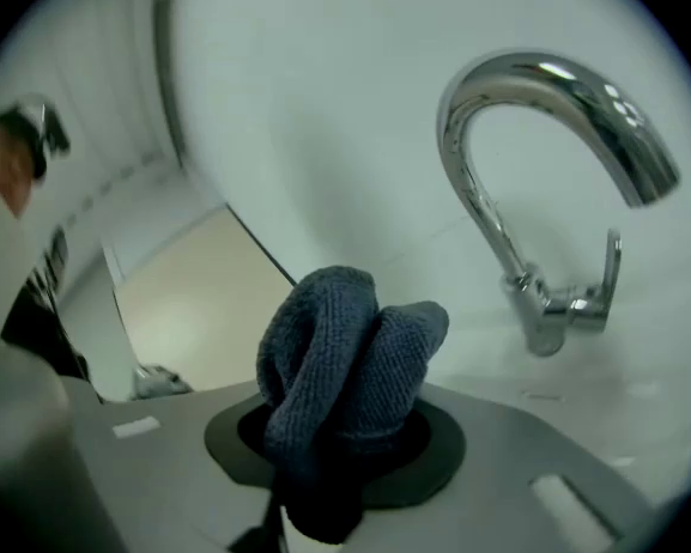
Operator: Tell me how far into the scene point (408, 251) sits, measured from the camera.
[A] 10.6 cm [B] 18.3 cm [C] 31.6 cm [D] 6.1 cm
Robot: C
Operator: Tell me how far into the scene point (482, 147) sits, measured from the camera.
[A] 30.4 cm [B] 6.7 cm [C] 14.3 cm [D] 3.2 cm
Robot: C
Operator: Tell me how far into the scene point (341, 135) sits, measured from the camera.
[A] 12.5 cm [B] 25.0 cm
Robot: B
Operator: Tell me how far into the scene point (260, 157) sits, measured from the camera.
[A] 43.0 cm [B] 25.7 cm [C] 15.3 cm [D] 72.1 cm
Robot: A
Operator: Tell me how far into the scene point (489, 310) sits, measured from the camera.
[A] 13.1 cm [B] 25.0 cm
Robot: B
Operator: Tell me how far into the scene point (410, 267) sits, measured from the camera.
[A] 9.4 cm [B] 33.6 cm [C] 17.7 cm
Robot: B
